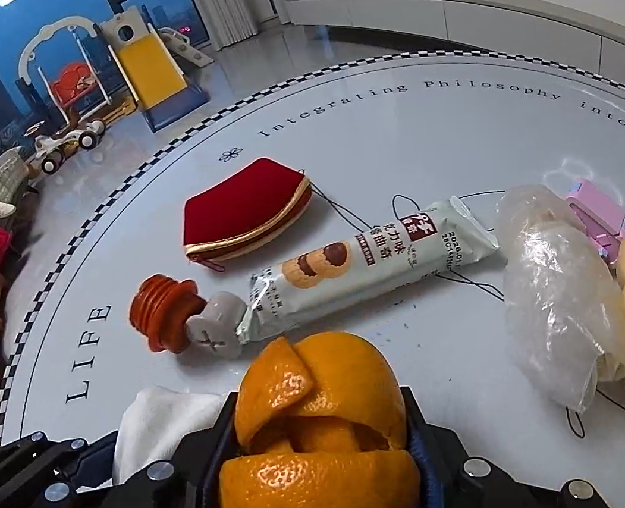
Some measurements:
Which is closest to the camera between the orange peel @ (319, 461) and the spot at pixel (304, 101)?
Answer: orange peel @ (319, 461)
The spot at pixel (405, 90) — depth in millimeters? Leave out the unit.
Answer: 356
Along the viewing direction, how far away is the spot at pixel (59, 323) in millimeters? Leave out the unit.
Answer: 256
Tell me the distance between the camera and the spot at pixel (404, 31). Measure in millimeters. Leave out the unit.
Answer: 1426
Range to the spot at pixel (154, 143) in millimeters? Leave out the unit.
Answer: 1692
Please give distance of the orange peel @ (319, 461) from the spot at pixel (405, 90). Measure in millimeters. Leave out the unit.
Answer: 377
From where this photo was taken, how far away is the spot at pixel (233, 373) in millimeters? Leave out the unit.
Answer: 180
